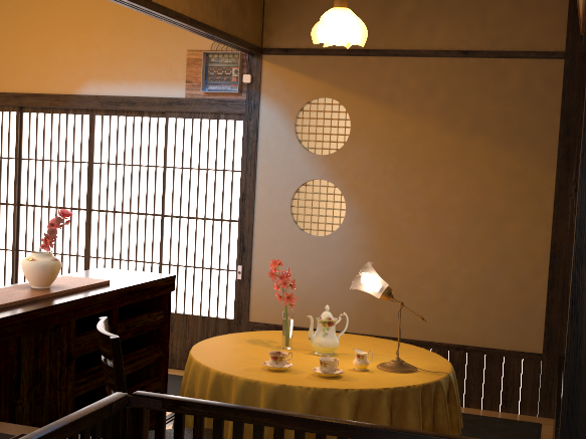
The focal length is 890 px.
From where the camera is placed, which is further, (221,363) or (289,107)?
(289,107)

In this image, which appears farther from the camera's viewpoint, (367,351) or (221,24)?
(221,24)

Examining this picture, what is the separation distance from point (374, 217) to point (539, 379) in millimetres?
1594

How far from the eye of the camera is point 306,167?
21.5 feet

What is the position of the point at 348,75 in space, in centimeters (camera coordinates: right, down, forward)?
(40, -103, 643)

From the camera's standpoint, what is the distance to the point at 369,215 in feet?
21.1

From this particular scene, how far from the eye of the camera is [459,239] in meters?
6.25

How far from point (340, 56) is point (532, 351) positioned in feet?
8.12

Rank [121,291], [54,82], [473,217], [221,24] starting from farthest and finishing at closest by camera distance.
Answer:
1. [54,82]
2. [473,217]
3. [221,24]
4. [121,291]

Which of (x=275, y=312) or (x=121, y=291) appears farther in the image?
(x=275, y=312)

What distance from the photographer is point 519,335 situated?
6162 millimetres

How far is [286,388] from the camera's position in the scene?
3845 millimetres

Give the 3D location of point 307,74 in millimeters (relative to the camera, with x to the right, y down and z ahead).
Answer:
(102, -1057, 6523)

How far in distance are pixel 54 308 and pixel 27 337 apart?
0.66 ft

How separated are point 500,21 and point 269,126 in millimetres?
1790

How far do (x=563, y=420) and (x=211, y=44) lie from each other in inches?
195

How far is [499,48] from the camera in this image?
612cm

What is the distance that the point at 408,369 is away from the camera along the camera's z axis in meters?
4.22

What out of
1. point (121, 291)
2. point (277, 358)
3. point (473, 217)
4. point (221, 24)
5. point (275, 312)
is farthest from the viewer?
point (275, 312)

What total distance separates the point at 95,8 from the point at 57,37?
405 millimetres

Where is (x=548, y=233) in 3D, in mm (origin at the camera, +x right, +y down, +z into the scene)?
(1734, 96, 6077)

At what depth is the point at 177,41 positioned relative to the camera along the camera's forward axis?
268 inches

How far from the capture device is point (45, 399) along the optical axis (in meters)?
3.94
